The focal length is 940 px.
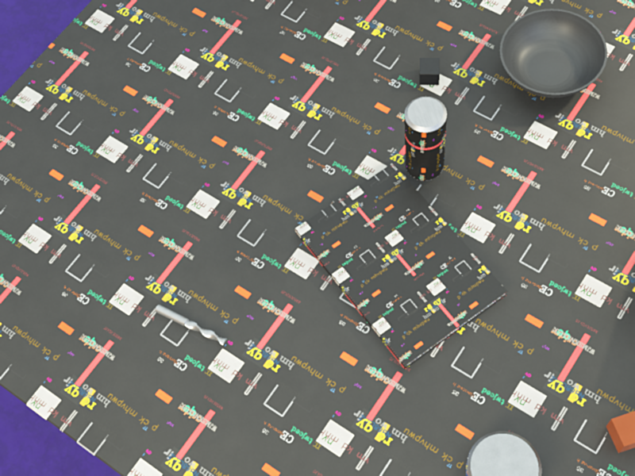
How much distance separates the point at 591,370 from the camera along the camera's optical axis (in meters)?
1.151

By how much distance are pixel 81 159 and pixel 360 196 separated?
0.413 metres

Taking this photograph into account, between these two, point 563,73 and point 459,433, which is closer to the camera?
point 459,433

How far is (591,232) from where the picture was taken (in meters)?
1.231

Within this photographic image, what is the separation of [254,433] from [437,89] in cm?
55.6

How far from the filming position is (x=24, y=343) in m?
1.239

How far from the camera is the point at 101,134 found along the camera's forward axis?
1.371 m

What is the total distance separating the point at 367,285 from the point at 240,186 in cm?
23.9

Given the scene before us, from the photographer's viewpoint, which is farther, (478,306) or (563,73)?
(563,73)

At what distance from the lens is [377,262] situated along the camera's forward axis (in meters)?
1.227

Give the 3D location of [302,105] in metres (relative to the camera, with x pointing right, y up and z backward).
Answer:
(-0.022, 0.192, -1.359)

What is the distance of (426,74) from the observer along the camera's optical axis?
1.329 meters

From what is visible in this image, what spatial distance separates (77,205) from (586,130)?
28.33 inches

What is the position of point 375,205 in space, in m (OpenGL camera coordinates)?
(0.079, 0.044, -1.264)

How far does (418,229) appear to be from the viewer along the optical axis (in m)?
1.242

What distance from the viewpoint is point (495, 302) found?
1200mm

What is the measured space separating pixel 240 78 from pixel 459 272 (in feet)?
1.469

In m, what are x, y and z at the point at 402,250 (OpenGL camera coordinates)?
(0.112, -0.016, -1.231)

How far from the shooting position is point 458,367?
116.8cm

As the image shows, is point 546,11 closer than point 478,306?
No

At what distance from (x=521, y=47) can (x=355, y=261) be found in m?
0.410
